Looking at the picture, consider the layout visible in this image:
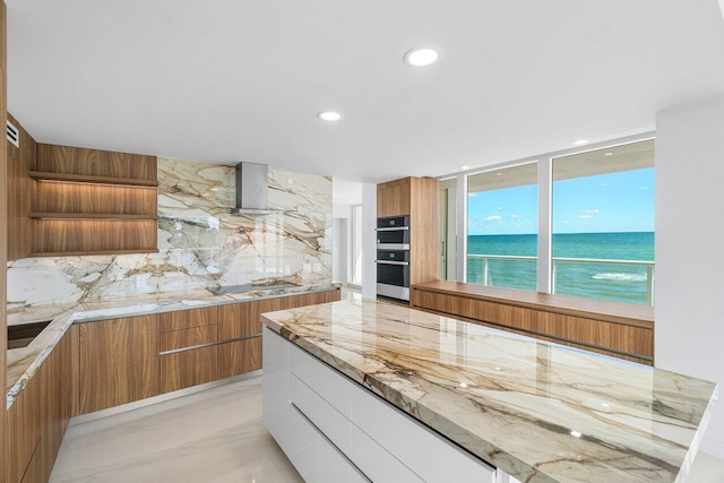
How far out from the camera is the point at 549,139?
292cm

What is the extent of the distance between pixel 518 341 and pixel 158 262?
11.2 feet

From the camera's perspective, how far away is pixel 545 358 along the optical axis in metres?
1.44

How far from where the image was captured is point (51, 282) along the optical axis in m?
2.94

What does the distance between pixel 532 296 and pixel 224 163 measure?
3660 millimetres

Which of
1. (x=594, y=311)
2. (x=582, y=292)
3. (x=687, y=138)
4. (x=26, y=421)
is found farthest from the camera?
(x=582, y=292)

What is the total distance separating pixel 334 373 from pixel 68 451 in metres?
2.15

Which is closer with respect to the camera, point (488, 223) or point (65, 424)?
point (65, 424)

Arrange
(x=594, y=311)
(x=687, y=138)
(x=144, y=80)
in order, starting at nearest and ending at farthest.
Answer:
1. (x=144, y=80)
2. (x=687, y=138)
3. (x=594, y=311)

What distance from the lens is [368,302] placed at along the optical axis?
8.87ft

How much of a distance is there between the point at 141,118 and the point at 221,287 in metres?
2.03

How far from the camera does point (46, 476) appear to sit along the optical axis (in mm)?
1892

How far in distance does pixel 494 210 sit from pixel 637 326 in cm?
224

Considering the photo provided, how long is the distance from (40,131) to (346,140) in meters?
2.41

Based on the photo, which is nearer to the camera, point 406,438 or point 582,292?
point 406,438

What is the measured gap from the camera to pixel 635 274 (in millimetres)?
3641

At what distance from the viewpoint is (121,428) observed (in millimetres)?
2543

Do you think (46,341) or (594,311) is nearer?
(46,341)

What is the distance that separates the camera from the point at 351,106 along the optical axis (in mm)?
2199

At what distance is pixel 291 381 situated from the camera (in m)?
1.96

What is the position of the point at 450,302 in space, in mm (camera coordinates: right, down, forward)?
(1029, 708, 3846)

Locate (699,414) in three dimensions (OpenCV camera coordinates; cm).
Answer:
(100, 51, 98)

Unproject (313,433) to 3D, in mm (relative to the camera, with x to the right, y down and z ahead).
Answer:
(-248, 992, 1713)
